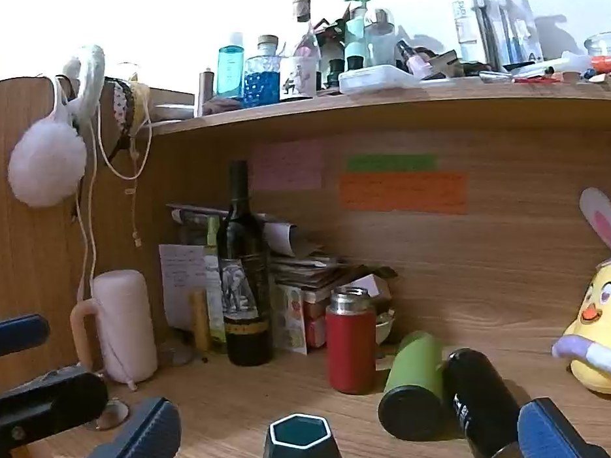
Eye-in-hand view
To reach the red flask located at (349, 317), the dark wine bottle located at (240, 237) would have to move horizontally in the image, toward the right.
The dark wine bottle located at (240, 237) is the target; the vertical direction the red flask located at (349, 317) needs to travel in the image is up.
